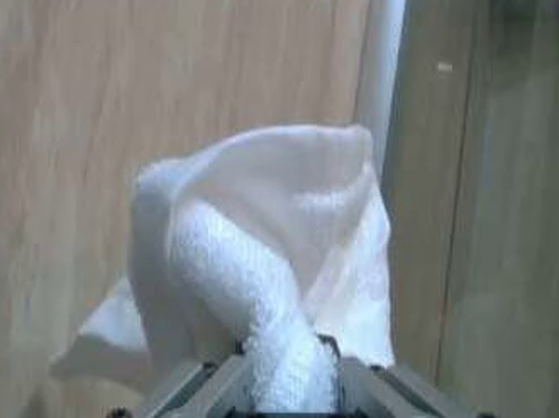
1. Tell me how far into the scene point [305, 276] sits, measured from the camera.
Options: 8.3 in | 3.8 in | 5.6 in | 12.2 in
8.3 in
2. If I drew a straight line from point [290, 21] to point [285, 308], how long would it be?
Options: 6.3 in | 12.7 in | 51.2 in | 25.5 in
12.7 in
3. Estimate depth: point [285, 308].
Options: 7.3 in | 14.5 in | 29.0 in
7.3 in
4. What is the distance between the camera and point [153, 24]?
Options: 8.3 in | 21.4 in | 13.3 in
13.3 in
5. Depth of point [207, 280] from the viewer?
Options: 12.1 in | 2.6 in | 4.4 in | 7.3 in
7.3 in
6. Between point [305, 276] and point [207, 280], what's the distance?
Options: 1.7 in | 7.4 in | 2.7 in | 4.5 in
1.7 in
